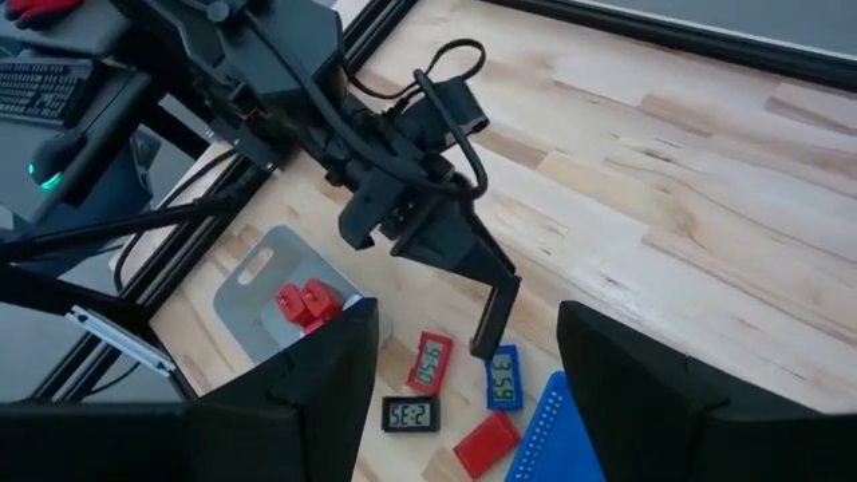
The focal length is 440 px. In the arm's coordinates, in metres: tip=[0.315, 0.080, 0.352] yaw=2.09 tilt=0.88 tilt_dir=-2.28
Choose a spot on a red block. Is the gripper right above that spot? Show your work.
Red block: pixel (485, 442)
Going straight down, the gripper lands at: (585, 418)
Error right in the image ≈ -0.094 m
Error up in the image ≈ -0.022 m
Image right, in the arm's axes = (cos(yaw), sin(yaw)) = (cos(2.09), sin(2.09)) = (-0.496, 0.868)
Image up, in the arm's axes = (-sin(yaw), cos(yaw)) = (-0.868, -0.496)
Move = error right × image right + error up × image up = -0.094 × (-0.496, 0.868) + (-0.022) × (-0.868, -0.496) = (0.066, -0.071) m
New position = tip + move = (0.315, 0.080) + (0.066, -0.071) = (0.381, 0.009) m
Length of the move = √(0.066² + (-0.071)²) = 0.097 m
Lined up (within 0.02 m)? 0.097 ≥ 0.02, so no
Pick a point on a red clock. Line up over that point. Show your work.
Red clock: pixel (429, 360)
Going straight down, the gripper lands at: (585, 418)
Error right in the image ≈ -0.155 m
Error up in the image ≈ 0.061 m
Image right, in the arm's axes = (cos(yaw), sin(yaw)) = (cos(2.09), sin(2.09)) = (-0.496, 0.868)
Image up, in the arm's axes = (-sin(yaw), cos(yaw)) = (-0.868, -0.496)
Move = error right × image right + error up × image up = -0.155 × (-0.496, 0.868) + 0.061 × (-0.868, -0.496) = (0.024, -0.165) m
New position = tip + move = (0.315, 0.080) + (0.024, -0.165) = (0.339, -0.085) m
Length of the move = √(0.024² + (-0.165)²) = 0.167 m
Lined up already (within 0.02 m)? 0.167 ≥ 0.02, so no
